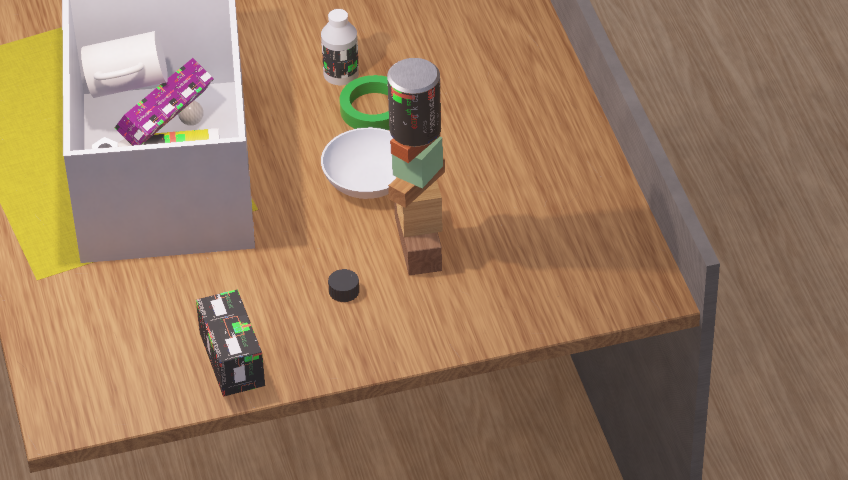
What's the distance from my viewpoint to the bottle at (x=339, y=49)?
[a] 2.20 meters
[b] 4.23 meters
[b]
Estimate the camera's range to the box at (x=164, y=103).
[a] 4.11 meters
[b] 2.62 meters
[a]
Taking depth into account, what's the distance between the bottle at (x=339, y=49) and the ball at (x=191, y=114)?
[a] 0.25 meters
[b] 0.15 meters
[c] 0.08 meters
[a]
Need depth of the can at (x=414, y=102) from the camera.
[a] 2.29 meters
[b] 3.77 meters
[b]
